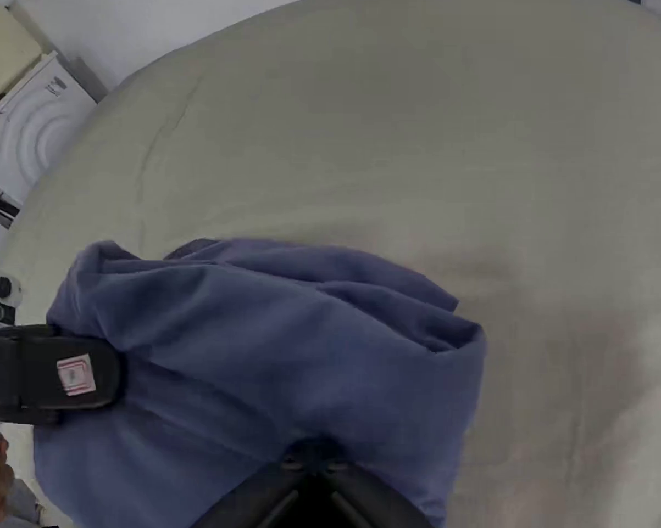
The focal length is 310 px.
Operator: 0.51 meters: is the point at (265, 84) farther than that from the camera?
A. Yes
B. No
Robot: B. No
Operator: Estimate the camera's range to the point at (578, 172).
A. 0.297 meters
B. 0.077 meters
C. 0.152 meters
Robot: C. 0.152 meters
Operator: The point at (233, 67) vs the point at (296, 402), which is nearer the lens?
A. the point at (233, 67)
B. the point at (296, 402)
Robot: B. the point at (296, 402)
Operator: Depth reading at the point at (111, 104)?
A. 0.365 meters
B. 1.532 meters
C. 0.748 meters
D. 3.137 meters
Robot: C. 0.748 meters
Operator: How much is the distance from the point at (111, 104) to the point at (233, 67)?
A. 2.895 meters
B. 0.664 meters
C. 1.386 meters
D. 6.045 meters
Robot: B. 0.664 meters
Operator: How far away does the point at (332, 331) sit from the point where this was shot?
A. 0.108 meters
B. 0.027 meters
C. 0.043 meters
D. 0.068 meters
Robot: A. 0.108 meters
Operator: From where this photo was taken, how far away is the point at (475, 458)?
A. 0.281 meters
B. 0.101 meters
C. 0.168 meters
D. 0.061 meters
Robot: B. 0.101 meters
